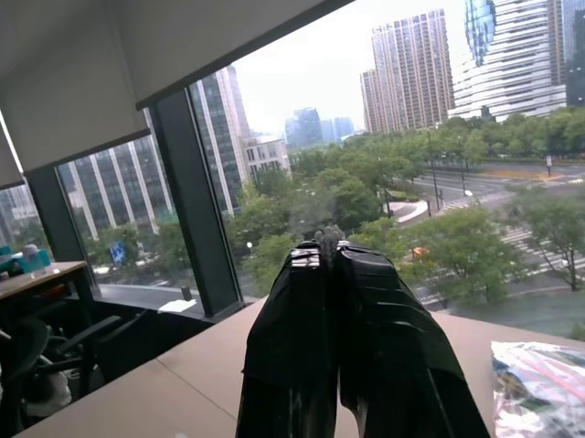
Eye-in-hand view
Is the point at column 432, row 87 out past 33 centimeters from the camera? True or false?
True.
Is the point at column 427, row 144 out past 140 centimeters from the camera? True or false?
False.
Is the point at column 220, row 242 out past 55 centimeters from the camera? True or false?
True.
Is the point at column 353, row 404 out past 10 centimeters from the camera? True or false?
False.
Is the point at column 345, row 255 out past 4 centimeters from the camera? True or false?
True.
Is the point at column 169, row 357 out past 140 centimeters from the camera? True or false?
False.
